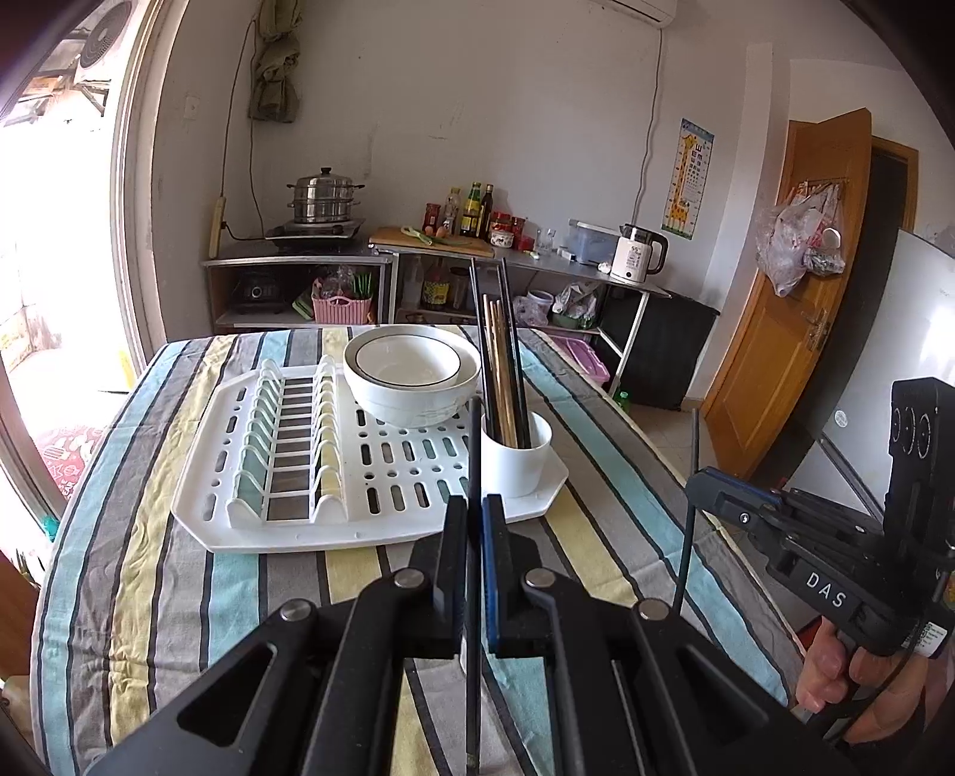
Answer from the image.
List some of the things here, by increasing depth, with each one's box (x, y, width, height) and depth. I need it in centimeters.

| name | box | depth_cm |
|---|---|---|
| white dish rack | [172, 355, 396, 198] | 33.6 |
| white bowl | [343, 325, 137, 103] | 35.4 |
| white bowl | [355, 334, 107, 55] | 43.5 |
| wooden cutting board | [369, 226, 126, 32] | 118.0 |
| pink plastic basket | [312, 290, 60, 35] | 122.1 |
| white electric kettle | [611, 224, 57, 59] | 123.9 |
| glass bottle | [476, 184, 18, 58] | 142.9 |
| glass bottle | [460, 181, 22, 56] | 147.0 |
| pink plastic basket | [552, 336, 59, 49] | 163.7 |

